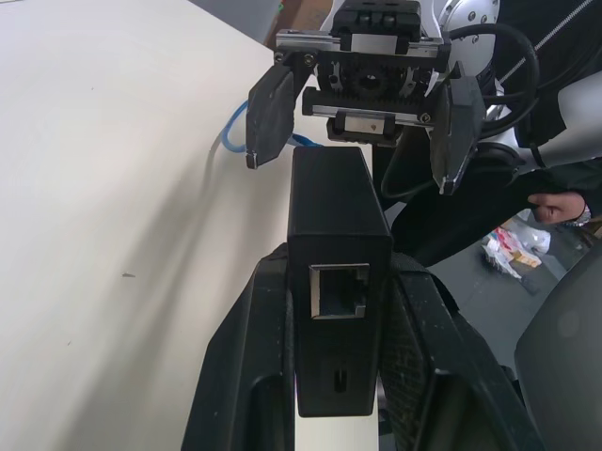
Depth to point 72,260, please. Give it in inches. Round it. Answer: 8
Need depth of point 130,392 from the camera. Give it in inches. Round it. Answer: 6
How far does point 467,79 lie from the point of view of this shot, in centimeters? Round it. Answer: 15
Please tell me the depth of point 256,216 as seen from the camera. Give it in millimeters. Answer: 286
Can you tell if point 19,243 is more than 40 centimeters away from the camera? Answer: no
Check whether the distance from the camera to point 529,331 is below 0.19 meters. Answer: no
